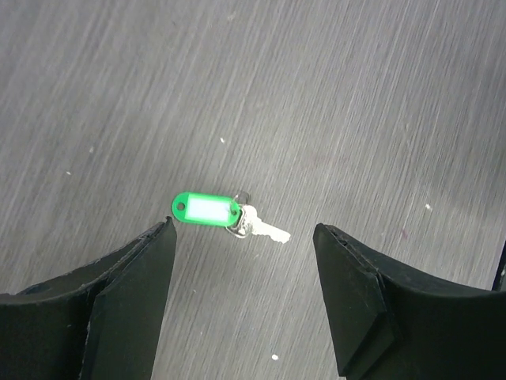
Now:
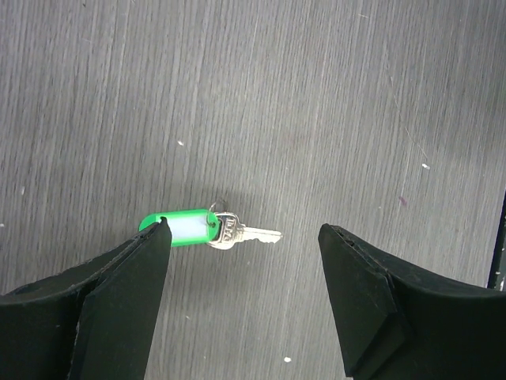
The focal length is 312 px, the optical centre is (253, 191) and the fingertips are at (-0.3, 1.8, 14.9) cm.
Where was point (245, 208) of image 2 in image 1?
[264, 206]
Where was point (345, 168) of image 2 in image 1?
[356, 192]
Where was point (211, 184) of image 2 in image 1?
[239, 179]
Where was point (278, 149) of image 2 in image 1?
[301, 163]
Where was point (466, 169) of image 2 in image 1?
[466, 218]
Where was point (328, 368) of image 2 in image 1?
[311, 377]
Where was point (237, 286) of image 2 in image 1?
[243, 274]
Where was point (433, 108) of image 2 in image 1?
[441, 158]
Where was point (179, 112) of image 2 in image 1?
[226, 115]
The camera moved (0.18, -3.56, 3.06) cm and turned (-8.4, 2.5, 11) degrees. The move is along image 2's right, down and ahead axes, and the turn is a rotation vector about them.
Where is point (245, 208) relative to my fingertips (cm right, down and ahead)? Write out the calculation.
Match in image 1: (264, 206)
Lens distortion: small
Corrected for the turn = (264, 206) rotated by (8.4, -2.5, -11) degrees = (249, 159)
Parallax in y = 159 − 208 = -49 px
Pixels from centre = 159 − 191 = -32 px
Depth = (focal length × move down − pixels from centre × move ahead) / parallax = (312 × (-3.56) − (-32) × 3.06) / (-49) = (-1110.72 − (-97.92)) / (-49) = -1012.8 / (-49) = 20.7 cm
Right of the camera = (x − centre x) × depth / focal length = (245 − 253) × 20.7 / 312 = -0.5 cm
Down from the camera = (y − centre y) × depth / focal length = (208 − 191) × 20.7 / 312 = 1.1 cm
Offset = (right, down, depth) − fingertips = (-0.5, 1.1, 20.7) − (-0.3, 1.8, 14.9) = (-0.2, -0.7, 5.8) cm
Would closing now pinch that exact spot? no
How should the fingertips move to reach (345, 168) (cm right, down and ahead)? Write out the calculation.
Match in image 1: (356, 192)
Lens distortion: small
Corrected for the turn = (356, 192) rotated by (8.4, -2.5, -11) degrees = (336, 128)
Parallax in y = 128 − 168 = -40 px
Pixels from centre = 128 − 191 = -63 px
Depth = (focal length × move down − pixels from centre × move ahead) / parallax = (312 × (-3.56) − (-63) × 3.06) / (-40) = (-1110.72 − (-192.78)) / (-40) = -917.94 / (-40) = 22.9 cm
Right of the camera = (x − centre x) × depth / focal length = (345 − 253) × 22.9 / 312 = 6.8 cm
Down from the camera = (y − centre y) × depth / focal length = (168 − 191) × 22.9 / 312 = -1.7 cm
Offset = (right, down, depth) − fingertips = (6.8, -1.7, 22.9) − (-0.3, 1.8, 14.9) = (7.1, -3.5, 8.0) cm
Would closing now pinch that exact spot? no
